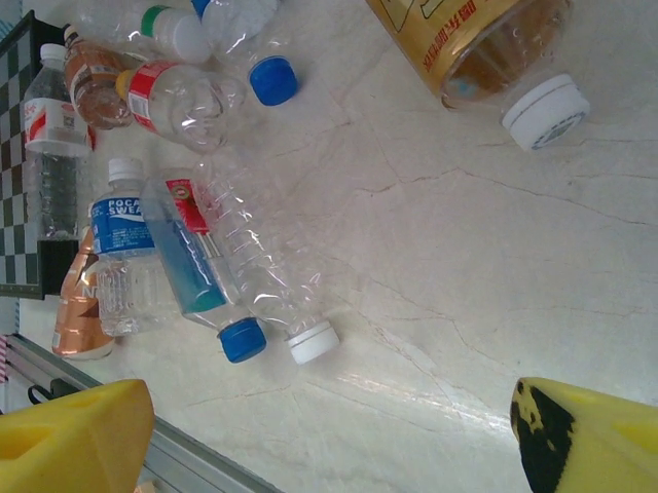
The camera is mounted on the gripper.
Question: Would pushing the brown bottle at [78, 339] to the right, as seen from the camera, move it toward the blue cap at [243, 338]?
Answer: yes

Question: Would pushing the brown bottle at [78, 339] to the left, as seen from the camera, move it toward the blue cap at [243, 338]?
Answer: no

